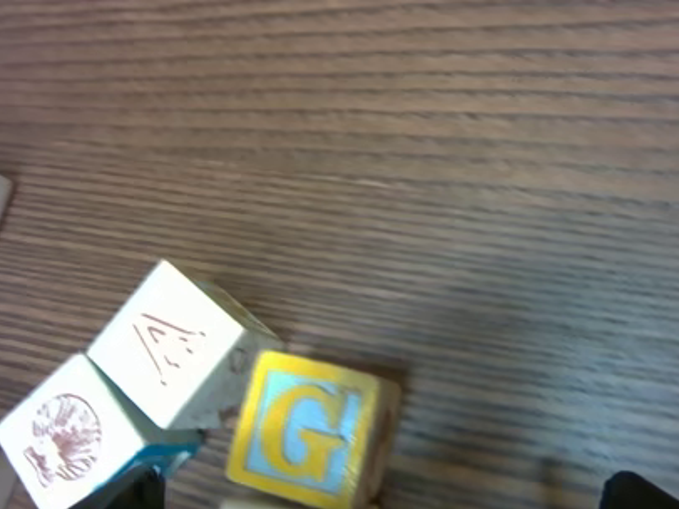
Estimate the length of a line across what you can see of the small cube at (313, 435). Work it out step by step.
True span ≈ 3.0 cm
Edges: (296, 500), (333, 365)
Apparent span = √((333 - 296)² + (500 - 365)²) = 140 px
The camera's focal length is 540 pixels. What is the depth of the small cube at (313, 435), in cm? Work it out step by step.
Depth = focal length · true span / apparent span = 540 · 3.0 / 140 = 11.6 cm
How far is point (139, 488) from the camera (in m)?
0.08
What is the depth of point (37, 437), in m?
0.13
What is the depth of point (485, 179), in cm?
15.8
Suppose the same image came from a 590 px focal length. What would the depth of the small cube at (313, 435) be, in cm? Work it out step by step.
Depth = focal length · true span / apparent span = 590 · 3.0 / 140 = 12.6 cm
